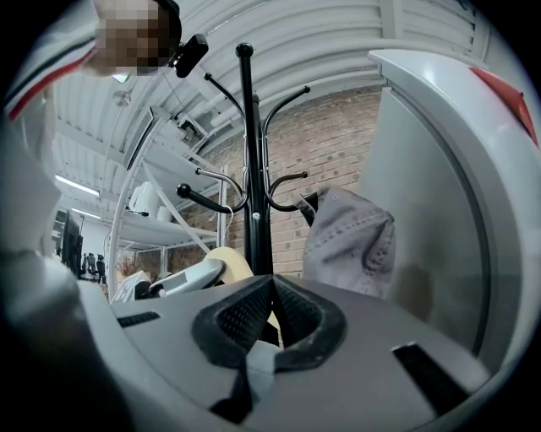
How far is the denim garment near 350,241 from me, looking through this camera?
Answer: Around 4.6 in.
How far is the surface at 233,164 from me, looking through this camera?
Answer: Around 44.4 in.
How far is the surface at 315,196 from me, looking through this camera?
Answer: Around 7.7 in.
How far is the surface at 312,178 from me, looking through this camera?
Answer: Around 29.2 in.
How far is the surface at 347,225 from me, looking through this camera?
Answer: Around 4.8 in.
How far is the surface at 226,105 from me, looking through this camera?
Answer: Around 41.7 in.
